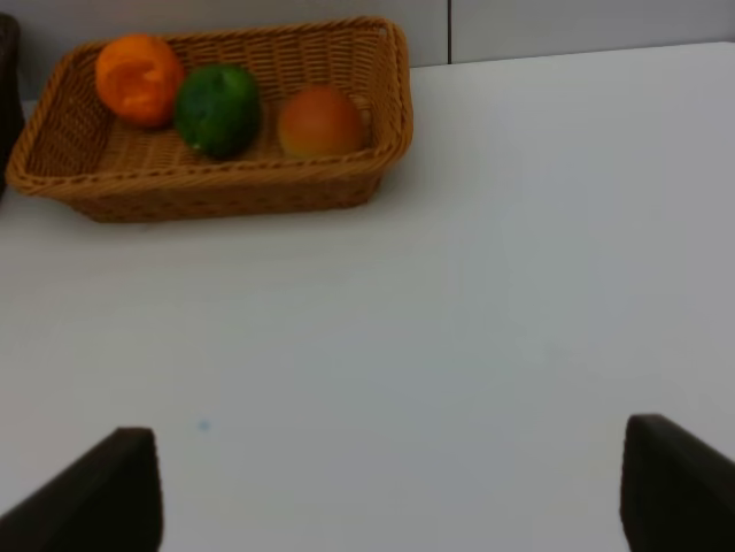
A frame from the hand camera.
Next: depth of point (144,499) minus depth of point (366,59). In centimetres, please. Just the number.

-47.8

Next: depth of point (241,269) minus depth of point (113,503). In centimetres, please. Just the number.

40.5

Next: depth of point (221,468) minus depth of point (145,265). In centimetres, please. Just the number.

-11.4

